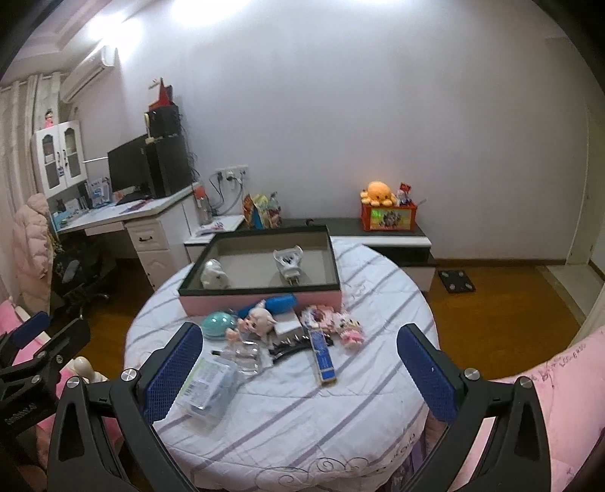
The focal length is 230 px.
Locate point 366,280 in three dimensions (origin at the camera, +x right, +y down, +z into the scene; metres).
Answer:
(0.134, 0.040, 0.439)

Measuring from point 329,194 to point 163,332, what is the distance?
4.324ft

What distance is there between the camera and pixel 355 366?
0.282 metres

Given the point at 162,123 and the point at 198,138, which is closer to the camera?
the point at 162,123

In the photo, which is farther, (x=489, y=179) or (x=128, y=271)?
(x=128, y=271)

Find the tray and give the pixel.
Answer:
[264,293]

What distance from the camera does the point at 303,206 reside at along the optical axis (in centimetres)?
152.6

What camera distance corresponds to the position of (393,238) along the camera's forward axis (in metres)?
1.230

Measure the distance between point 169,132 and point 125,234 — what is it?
4.267ft

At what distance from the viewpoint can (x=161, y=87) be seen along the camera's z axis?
3.089 ft

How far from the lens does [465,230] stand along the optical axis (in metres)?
1.428

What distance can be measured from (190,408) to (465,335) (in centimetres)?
138.1

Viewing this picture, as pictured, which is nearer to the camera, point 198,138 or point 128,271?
point 198,138

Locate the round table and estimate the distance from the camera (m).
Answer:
[340, 415], 0.223 m

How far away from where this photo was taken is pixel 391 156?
127.7cm

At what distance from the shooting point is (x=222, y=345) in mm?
330

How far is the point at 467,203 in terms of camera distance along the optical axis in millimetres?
1326

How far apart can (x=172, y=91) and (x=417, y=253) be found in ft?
6.371

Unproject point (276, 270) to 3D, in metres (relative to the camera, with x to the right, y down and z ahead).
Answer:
(-0.044, 0.023, 0.490)
